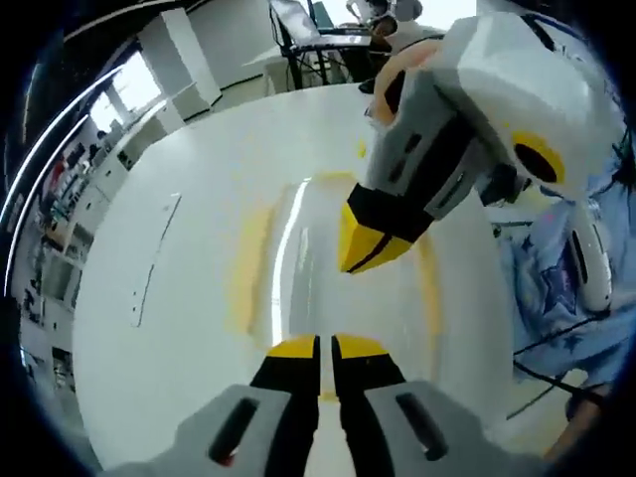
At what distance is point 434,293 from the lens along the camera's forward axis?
20.4cm

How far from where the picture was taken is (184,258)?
0.962 feet

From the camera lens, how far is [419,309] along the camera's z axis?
199 mm

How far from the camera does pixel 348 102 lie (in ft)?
1.496

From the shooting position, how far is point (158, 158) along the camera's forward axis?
577 millimetres

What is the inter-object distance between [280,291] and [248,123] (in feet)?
1.591

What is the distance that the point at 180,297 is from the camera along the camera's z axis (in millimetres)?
257

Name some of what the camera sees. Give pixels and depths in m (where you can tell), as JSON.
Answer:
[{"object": "white table", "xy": [179, 328], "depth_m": 0.232}, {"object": "clear storage box", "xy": [332, 273]}, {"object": "yellow side latch", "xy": [248, 273], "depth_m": 0.258}]

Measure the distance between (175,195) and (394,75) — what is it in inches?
19.59

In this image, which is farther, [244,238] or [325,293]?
[244,238]

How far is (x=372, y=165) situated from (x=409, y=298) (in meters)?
0.167

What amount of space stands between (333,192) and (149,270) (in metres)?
0.373

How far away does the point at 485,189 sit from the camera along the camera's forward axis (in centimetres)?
57.4

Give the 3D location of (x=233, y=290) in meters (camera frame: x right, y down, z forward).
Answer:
(-0.118, 0.069, 0.250)

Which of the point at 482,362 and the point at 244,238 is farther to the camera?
the point at 244,238

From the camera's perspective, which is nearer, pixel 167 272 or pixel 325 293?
pixel 325 293

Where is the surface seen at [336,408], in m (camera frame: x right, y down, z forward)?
(0.013, 0.176, 0.162)

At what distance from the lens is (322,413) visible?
0.161 m
